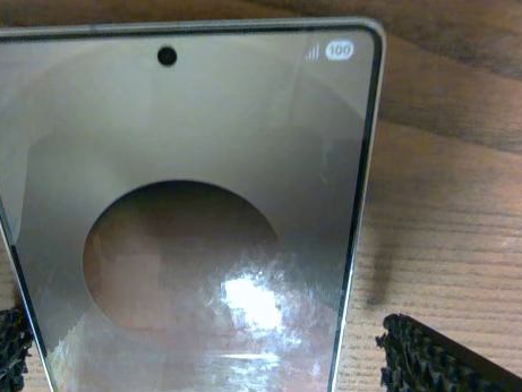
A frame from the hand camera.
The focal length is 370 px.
**Is the phone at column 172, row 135 within a radius of 2 cm around the gripper fingertips?**
No

